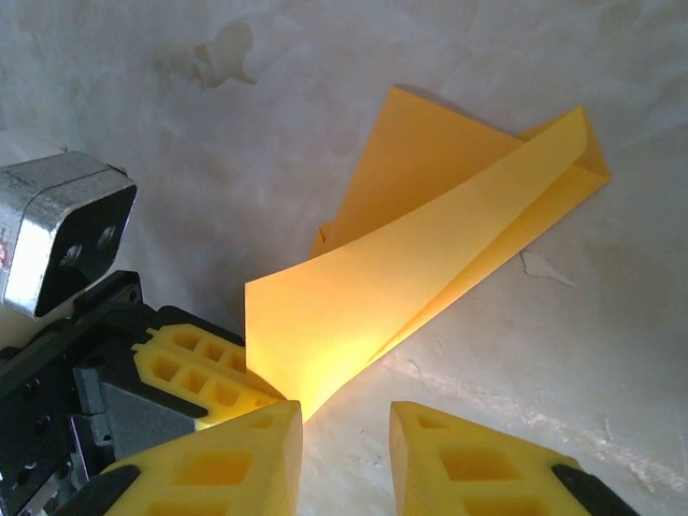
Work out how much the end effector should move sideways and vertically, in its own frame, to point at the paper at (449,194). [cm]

Right: 3 centimeters, up: 4 centimeters.

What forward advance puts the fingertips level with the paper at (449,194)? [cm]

About 5 centimeters.

